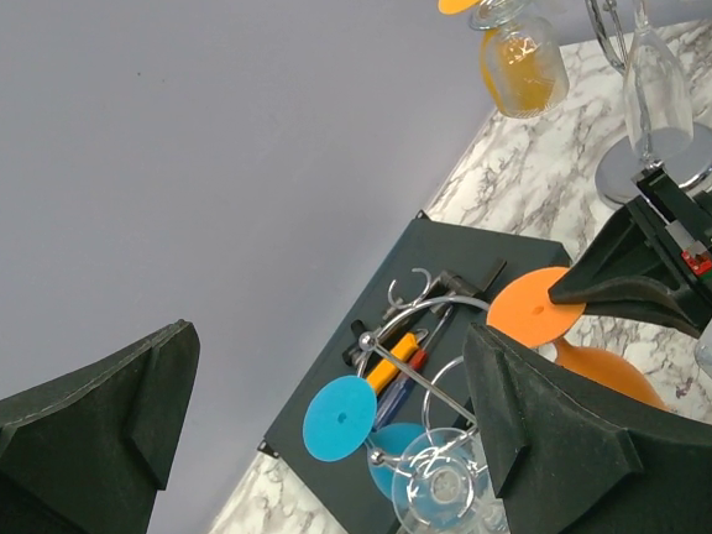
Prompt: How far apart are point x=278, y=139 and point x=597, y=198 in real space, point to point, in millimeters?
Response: 469 millimeters.

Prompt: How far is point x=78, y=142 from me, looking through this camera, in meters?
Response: 0.590 meters.

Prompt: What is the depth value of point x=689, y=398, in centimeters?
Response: 46.9 centimeters.

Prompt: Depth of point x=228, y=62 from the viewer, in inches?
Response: 26.4 inches.

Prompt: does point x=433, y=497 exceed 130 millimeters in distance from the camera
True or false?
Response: True.

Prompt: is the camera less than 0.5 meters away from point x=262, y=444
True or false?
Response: False.

